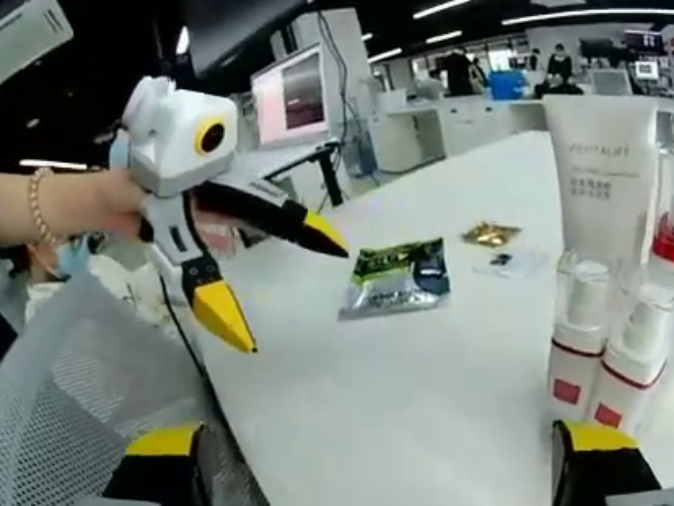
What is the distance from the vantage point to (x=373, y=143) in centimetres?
384.3

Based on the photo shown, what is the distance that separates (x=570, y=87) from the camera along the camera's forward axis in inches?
74.57

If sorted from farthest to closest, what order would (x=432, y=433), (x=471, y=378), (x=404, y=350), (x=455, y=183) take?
(x=455, y=183) → (x=404, y=350) → (x=471, y=378) → (x=432, y=433)

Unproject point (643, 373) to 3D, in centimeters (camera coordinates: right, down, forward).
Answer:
(12.1, 4.7, 9.0)

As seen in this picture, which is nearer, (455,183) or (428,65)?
(455,183)

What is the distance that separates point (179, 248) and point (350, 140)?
4117 mm

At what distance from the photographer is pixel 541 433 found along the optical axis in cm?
16.7

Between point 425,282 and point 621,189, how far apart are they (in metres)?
0.253

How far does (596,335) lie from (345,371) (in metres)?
0.210

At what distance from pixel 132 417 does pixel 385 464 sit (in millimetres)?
206

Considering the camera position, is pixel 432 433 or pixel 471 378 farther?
pixel 471 378

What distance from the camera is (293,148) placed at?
817 millimetres

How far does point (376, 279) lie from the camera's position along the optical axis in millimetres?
402

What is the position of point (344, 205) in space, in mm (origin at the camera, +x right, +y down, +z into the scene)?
(15, -100, 729)

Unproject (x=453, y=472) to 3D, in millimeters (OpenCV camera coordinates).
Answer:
(67, 133, 168)

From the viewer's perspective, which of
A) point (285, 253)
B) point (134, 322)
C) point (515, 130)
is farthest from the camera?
point (515, 130)

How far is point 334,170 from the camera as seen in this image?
3.191ft

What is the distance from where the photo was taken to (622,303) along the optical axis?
0.100 m

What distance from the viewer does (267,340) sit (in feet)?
1.193

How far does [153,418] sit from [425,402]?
0.229 metres

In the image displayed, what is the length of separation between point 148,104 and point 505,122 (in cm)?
269.7

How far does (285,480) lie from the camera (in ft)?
0.653
